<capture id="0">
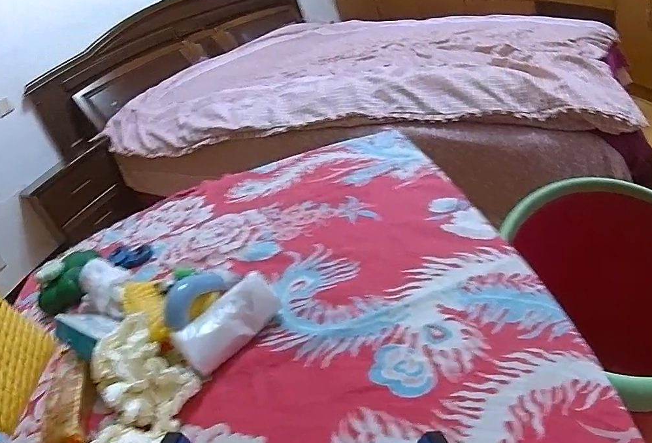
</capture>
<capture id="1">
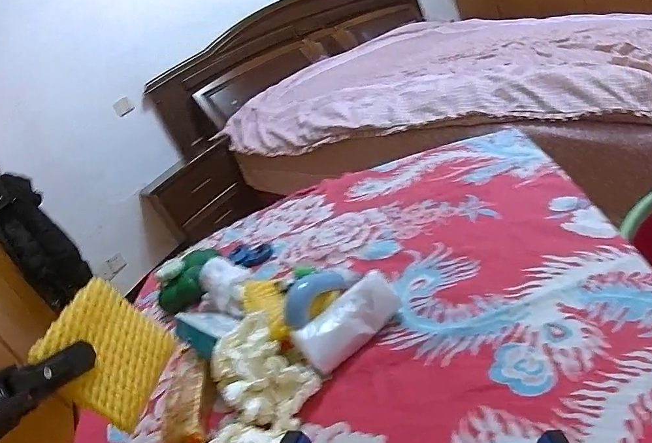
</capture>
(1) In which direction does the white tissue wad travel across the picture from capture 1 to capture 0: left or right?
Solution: left
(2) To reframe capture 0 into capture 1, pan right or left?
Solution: left
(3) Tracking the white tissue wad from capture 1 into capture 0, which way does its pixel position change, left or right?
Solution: left
